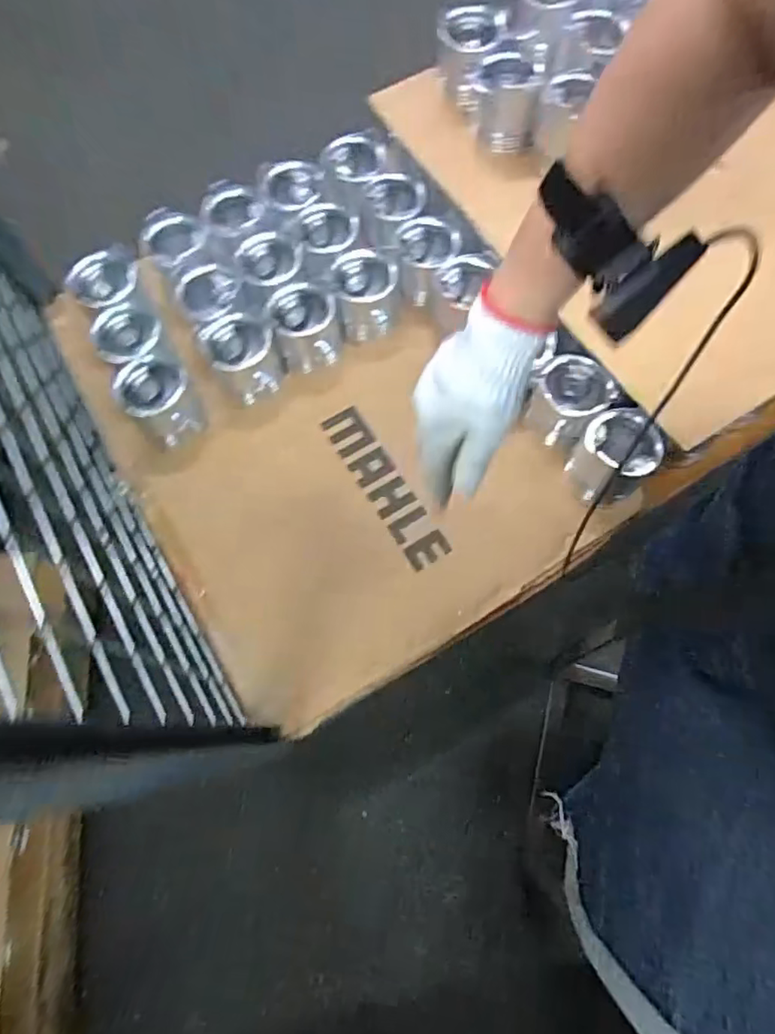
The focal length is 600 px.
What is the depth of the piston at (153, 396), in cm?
73.2
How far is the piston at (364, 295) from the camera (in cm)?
77.9
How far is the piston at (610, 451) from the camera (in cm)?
68.3
